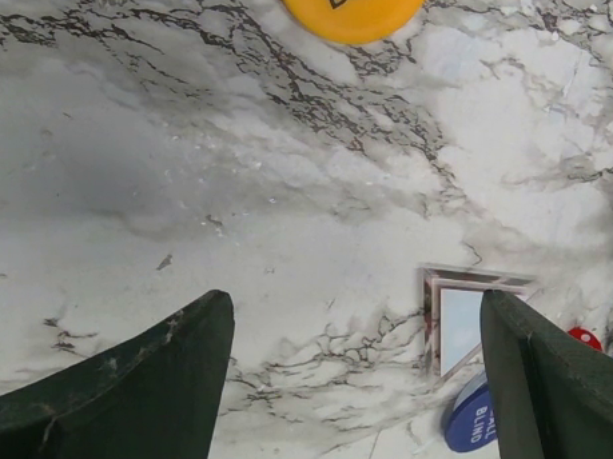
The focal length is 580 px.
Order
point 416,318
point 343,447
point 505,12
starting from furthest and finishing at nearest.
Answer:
point 343,447
point 416,318
point 505,12

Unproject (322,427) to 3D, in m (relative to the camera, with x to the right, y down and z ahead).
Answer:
(0.008, 0.087, 0.256)

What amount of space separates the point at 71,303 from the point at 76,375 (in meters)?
0.09

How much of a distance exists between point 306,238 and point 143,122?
0.217 ft

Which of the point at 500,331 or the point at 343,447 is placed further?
the point at 343,447

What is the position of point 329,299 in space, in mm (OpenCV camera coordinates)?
(9, 26, 216)

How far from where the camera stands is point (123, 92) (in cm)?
15.3

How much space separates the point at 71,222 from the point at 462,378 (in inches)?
7.68

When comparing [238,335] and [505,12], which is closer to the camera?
[505,12]

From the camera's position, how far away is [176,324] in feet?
0.39

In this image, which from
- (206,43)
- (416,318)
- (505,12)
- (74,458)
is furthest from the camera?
(416,318)

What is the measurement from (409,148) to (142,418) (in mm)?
130

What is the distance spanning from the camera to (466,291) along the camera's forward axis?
0.771ft

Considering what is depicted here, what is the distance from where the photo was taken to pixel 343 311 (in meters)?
0.22

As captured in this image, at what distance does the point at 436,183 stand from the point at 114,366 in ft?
0.46

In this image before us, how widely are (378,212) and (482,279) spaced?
0.07m

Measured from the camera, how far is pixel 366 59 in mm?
171

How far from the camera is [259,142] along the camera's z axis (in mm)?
173

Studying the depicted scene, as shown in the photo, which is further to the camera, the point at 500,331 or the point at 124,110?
the point at 124,110

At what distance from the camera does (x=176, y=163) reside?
0.17 meters

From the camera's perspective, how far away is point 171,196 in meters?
0.17

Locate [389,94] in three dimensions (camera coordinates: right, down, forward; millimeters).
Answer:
(26, -43, 180)

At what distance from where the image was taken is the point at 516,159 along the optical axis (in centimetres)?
21.5
